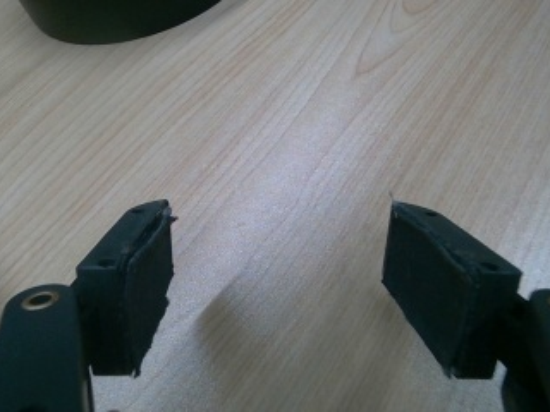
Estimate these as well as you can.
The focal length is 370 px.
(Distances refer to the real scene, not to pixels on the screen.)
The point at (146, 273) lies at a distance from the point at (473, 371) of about 68 millimetres.
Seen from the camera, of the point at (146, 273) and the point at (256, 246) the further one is the point at (256, 246).
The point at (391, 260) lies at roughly 99 millimetres from the camera.
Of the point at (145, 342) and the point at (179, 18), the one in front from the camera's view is the point at (145, 342).
